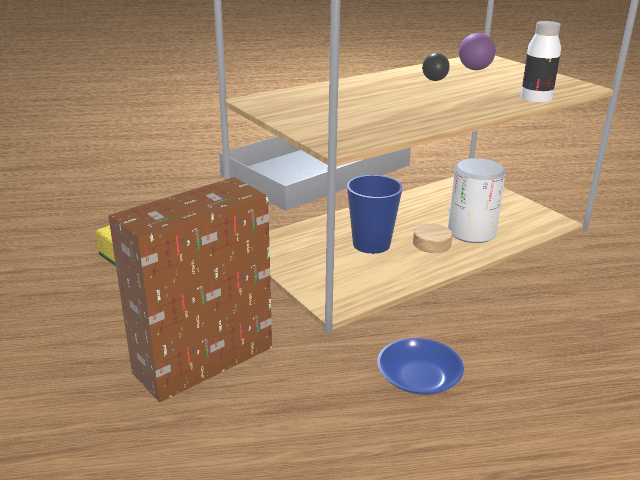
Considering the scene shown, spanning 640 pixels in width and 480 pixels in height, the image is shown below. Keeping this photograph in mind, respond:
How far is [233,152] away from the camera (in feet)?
4.178

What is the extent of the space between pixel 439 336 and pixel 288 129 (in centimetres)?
31.2

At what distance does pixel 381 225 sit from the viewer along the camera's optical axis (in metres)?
0.988

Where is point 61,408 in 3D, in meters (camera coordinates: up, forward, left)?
(-0.178, 0.735, 0.273)

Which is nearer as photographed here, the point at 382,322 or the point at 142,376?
the point at 142,376

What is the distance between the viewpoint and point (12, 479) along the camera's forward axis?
651 millimetres

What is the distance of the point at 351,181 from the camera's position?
100.9 centimetres

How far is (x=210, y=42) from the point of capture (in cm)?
218.5

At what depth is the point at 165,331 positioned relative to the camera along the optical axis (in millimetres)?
712

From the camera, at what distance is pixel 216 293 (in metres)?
0.738

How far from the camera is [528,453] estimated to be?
68.7 centimetres

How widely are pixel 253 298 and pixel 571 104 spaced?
0.517 metres

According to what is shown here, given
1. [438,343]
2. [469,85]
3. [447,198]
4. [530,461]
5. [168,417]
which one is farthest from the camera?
[447,198]

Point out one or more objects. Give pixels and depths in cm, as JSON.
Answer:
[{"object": "bottle", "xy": [542, 63], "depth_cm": 91.9}, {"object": "cylinder", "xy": [432, 238], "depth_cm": 101.5}]

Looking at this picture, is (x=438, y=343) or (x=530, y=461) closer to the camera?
(x=530, y=461)

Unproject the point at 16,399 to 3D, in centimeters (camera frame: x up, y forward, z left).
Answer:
(-17.1, 74.7, 32.5)

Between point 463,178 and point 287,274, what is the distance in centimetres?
29.0

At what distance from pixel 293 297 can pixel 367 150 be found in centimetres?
23.9
